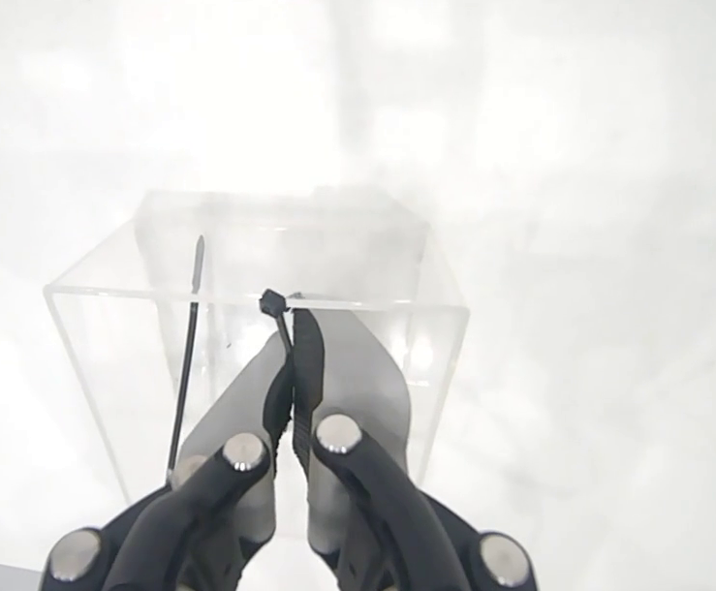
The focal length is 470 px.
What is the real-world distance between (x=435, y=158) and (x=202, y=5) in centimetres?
6.5

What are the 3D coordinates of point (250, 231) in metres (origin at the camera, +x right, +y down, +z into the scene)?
(-0.031, -0.018, 0.127)

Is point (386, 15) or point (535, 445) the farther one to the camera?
point (535, 445)

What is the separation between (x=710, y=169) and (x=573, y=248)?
0.033 m

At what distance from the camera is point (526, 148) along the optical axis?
0.119 meters

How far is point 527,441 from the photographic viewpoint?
0.567ft

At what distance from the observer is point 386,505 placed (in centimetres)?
6.9

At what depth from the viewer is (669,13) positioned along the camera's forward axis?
105 mm

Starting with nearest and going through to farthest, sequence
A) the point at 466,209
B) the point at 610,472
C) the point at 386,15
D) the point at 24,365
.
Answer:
the point at 386,15
the point at 466,209
the point at 24,365
the point at 610,472

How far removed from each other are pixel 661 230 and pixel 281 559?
0.218m

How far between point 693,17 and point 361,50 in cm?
6.8

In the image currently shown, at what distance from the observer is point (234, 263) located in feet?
0.435

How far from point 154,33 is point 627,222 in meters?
0.128

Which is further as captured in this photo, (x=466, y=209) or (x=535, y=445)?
(x=535, y=445)

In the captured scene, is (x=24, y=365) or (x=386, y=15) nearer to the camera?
(x=386, y=15)

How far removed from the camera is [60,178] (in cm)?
11.8

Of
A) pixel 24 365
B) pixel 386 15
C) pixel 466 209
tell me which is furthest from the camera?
pixel 24 365

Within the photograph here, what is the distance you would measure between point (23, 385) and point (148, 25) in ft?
0.470

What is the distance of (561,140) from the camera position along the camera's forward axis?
11.8cm

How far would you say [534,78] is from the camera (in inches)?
4.36

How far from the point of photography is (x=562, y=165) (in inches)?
4.77

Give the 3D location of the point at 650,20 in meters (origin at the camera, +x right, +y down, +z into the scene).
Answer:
(0.060, -0.056, 0.106)

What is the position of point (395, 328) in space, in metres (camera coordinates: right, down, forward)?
(0.012, 0.012, 0.146)
